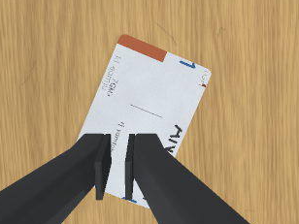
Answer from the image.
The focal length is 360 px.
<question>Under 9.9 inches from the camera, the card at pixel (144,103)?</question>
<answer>Yes.</answer>
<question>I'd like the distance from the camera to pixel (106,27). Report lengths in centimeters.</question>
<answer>Approx. 19 centimeters.</answer>
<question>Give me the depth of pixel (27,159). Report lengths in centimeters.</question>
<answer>Approx. 20 centimeters.</answer>
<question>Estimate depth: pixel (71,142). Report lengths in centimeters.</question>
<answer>Approx. 20 centimeters.</answer>
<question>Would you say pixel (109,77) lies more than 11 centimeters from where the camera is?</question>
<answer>Yes.</answer>
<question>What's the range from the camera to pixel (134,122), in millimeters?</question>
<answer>Approx. 201 millimeters.</answer>
